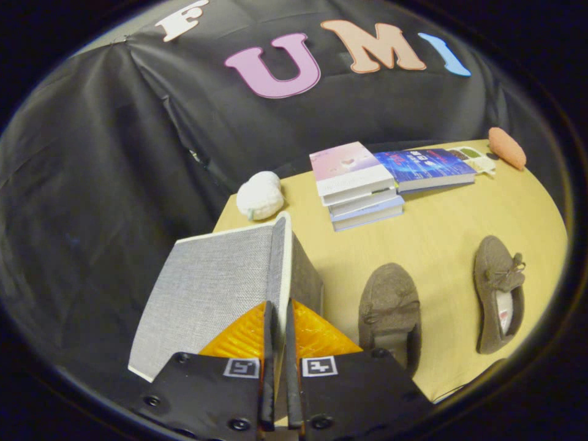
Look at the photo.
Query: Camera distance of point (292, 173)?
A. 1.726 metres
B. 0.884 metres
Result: B
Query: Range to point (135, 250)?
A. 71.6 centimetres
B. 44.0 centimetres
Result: B
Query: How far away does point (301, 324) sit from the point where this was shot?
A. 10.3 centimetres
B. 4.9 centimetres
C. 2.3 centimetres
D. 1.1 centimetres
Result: A
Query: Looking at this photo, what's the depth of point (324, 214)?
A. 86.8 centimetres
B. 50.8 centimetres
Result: B
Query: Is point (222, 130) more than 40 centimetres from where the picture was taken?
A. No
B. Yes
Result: B
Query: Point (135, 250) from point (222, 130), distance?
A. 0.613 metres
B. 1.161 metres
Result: A
